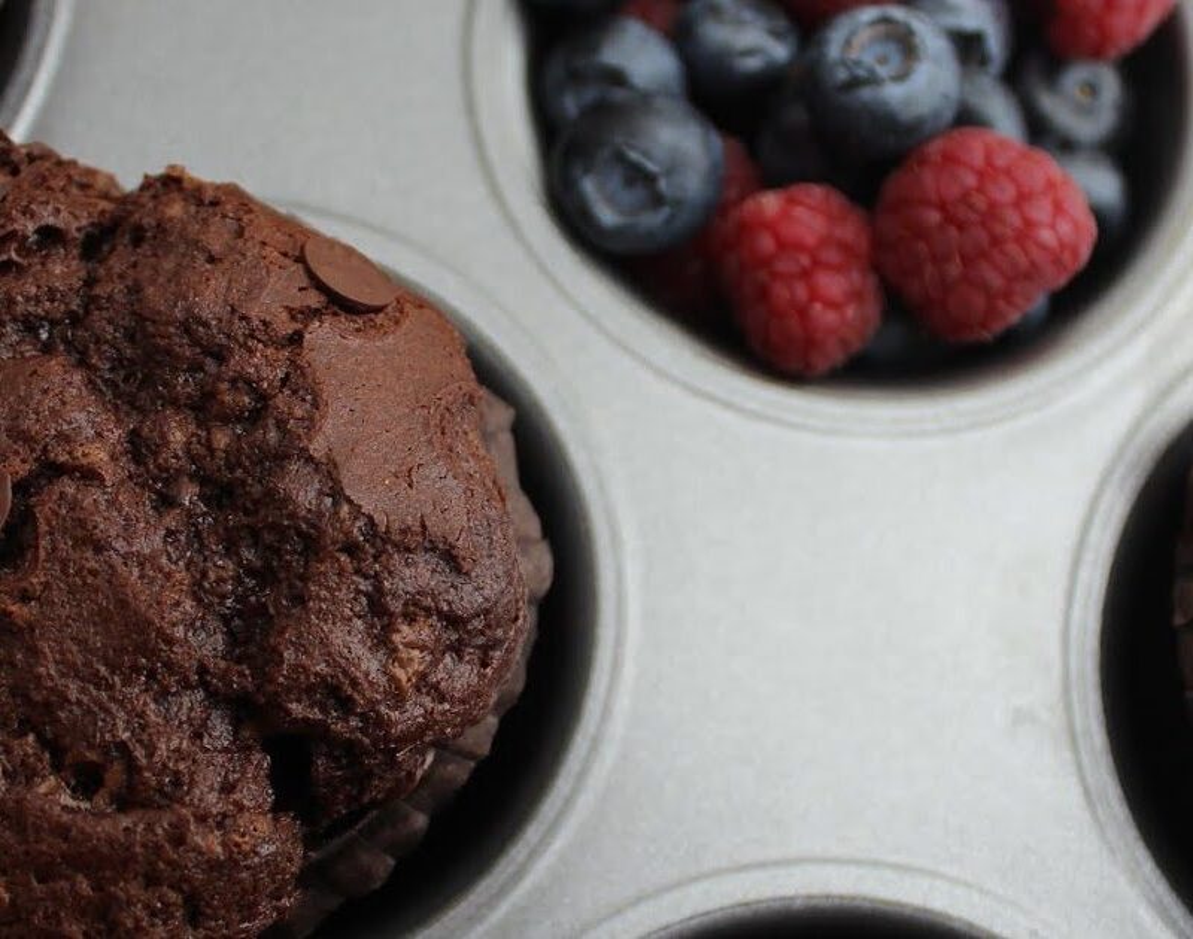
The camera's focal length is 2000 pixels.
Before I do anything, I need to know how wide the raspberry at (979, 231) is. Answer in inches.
That'd be about 0.7in.

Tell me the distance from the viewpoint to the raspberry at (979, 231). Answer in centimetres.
18.3cm.

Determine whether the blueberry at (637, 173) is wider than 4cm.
No

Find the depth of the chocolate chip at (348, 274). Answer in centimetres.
Maybe 15.7cm.

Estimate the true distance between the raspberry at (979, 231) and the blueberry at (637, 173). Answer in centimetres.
Looks like 3.2cm.

